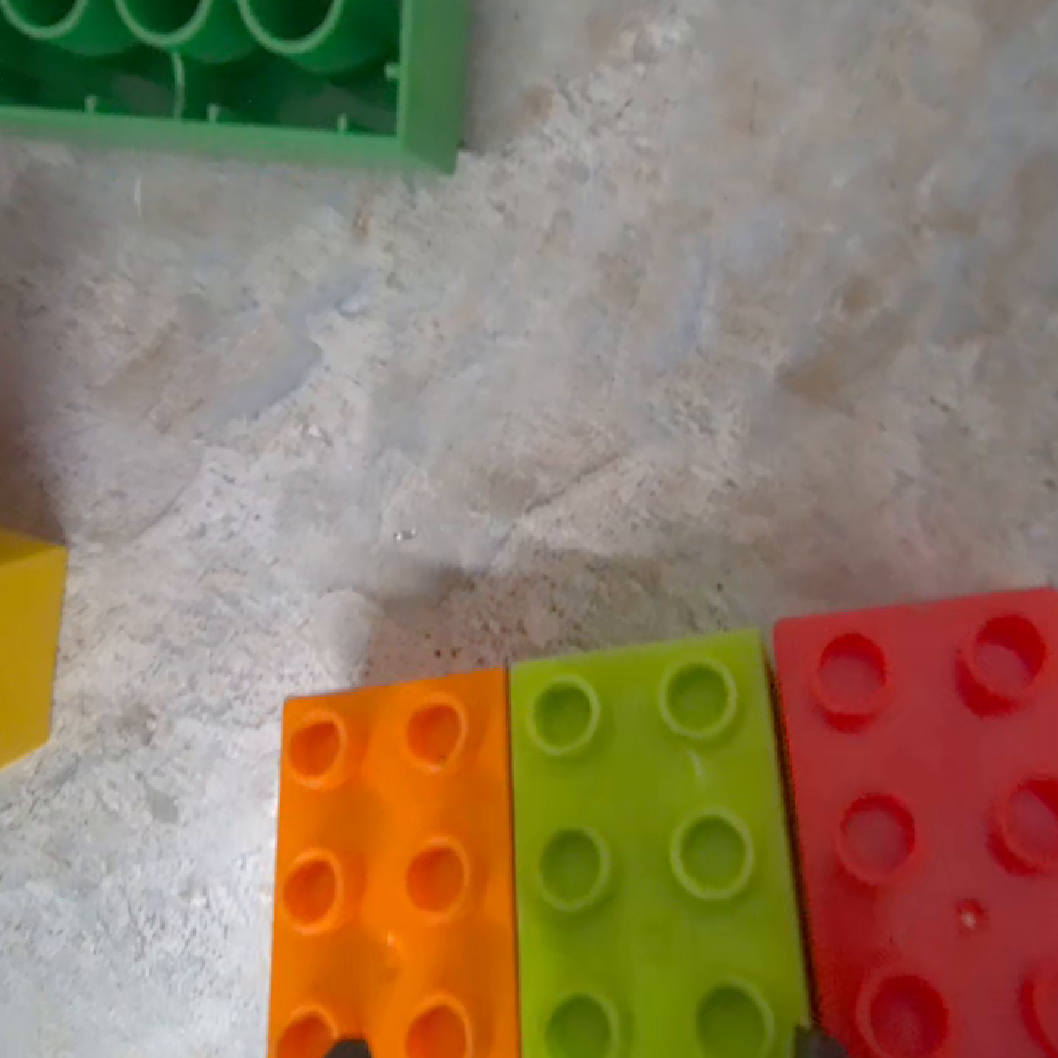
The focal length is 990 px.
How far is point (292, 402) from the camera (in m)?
0.147
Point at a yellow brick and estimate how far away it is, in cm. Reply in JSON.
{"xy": [12, 649], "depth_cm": 15.1}
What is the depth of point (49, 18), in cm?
12.3
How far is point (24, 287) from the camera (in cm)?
15.2
